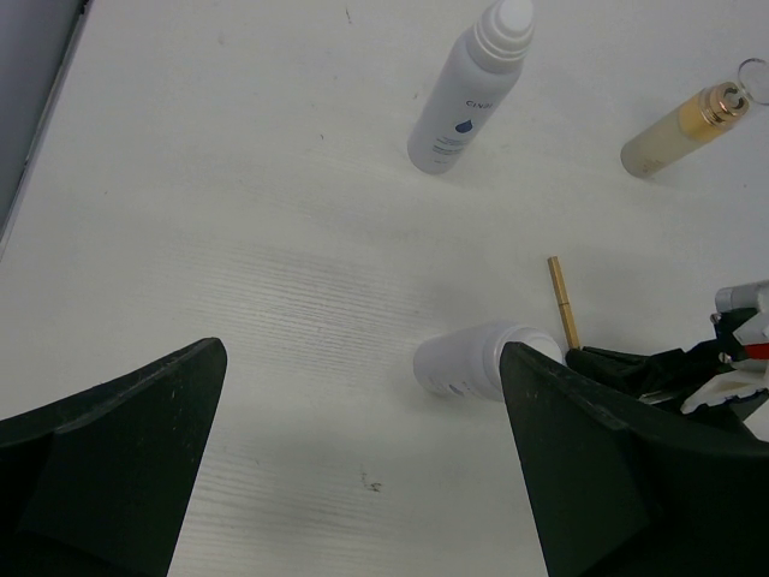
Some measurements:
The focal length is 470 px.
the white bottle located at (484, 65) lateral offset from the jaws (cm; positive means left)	-6.2
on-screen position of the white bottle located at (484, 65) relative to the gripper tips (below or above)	above
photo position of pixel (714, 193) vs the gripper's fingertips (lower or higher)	higher
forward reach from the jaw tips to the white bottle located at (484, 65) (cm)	17.9
